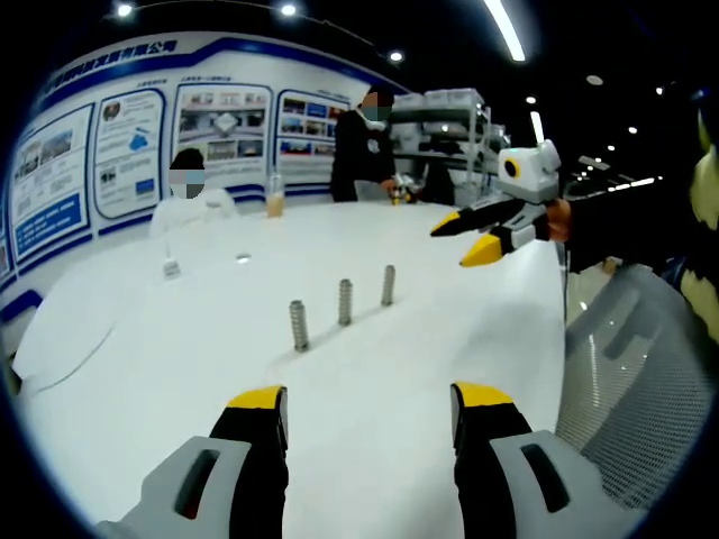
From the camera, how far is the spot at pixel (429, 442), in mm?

149 mm

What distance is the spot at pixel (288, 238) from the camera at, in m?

0.633 m

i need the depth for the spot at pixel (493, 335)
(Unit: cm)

28.0 cm

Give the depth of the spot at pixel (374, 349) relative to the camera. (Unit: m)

0.253 m

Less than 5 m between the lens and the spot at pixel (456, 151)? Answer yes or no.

yes

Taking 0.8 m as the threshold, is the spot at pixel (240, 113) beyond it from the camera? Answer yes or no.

yes

